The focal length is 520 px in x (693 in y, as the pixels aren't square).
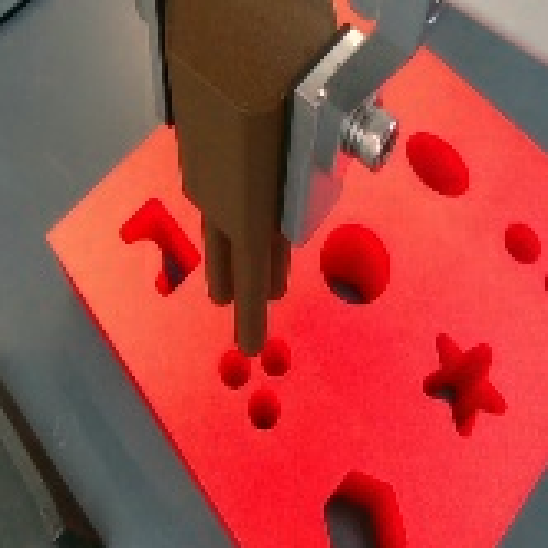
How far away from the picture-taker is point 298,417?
0.239 meters

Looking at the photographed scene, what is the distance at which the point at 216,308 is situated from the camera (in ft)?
0.835

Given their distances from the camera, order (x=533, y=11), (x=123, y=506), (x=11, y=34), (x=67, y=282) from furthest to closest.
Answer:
(x=11, y=34) > (x=67, y=282) > (x=123, y=506) > (x=533, y=11)

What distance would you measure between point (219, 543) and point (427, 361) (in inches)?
4.86

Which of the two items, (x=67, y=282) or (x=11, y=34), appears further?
(x=11, y=34)

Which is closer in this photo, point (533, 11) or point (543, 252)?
point (533, 11)

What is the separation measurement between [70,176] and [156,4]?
0.233m

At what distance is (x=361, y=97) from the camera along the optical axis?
104 millimetres

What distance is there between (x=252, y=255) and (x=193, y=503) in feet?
0.533

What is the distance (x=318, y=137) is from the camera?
0.110 meters

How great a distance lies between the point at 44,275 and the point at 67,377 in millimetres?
55

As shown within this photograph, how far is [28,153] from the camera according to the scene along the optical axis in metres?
0.337

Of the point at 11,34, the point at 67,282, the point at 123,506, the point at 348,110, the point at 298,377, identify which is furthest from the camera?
the point at 11,34

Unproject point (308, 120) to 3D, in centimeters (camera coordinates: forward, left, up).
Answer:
(10.7, -0.7, 2.4)

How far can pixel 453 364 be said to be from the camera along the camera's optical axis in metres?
0.264

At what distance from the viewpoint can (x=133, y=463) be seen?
27.3 cm

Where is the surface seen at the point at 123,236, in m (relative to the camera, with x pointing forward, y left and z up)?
(0.271, 0.081, 0.015)

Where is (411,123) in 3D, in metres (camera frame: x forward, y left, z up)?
(0.300, -0.077, 0.064)

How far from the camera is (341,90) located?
0.105m

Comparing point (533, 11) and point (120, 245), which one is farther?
point (120, 245)

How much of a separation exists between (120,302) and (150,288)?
0.051 feet

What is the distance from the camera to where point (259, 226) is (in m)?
0.133

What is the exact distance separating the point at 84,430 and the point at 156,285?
78 millimetres
